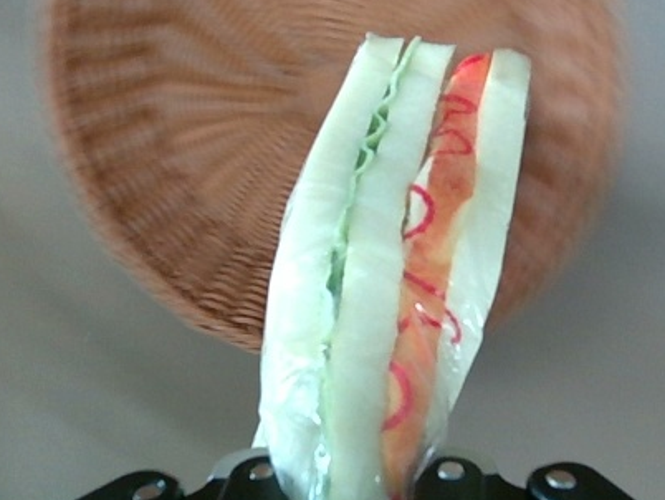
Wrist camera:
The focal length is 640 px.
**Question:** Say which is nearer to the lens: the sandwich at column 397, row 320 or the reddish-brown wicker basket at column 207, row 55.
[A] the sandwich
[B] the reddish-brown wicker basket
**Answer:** A

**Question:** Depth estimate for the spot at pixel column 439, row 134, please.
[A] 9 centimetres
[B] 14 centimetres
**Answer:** B

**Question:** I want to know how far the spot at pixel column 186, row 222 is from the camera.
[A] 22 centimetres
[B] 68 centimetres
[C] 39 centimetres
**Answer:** C

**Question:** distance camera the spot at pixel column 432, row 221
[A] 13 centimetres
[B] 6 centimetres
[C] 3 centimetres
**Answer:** A

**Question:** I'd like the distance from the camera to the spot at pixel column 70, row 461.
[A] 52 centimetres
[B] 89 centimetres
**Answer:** A

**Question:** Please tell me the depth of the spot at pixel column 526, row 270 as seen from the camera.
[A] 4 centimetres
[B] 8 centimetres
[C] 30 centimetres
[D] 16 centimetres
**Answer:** C

